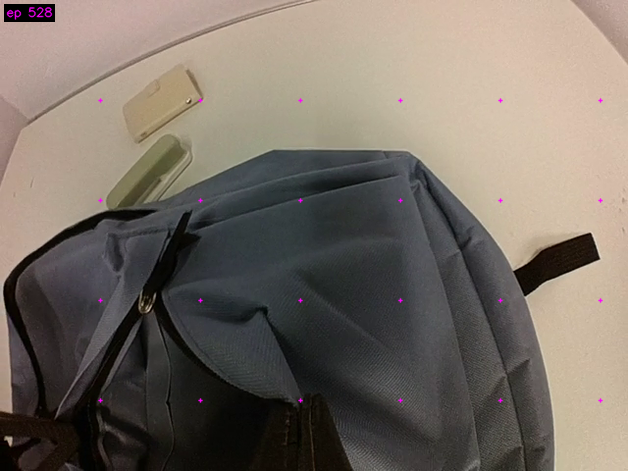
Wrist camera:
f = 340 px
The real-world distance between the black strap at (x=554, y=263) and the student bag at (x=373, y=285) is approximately 17.0 centimetres.
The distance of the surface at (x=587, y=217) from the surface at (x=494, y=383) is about 19.1 centimetres.
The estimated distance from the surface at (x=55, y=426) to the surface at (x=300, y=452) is 17.6 centimetres.
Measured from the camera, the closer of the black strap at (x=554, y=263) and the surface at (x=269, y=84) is the black strap at (x=554, y=263).
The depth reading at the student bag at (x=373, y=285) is 20.1 centimetres.
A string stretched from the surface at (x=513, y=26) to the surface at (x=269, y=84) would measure 33.9 centimetres.
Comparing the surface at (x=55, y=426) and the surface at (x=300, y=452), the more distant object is the surface at (x=55, y=426).
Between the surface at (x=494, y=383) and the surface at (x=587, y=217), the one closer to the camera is the surface at (x=494, y=383).
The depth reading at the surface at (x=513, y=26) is 33.4 centimetres.
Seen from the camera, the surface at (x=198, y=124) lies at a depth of 37.9 centimetres.
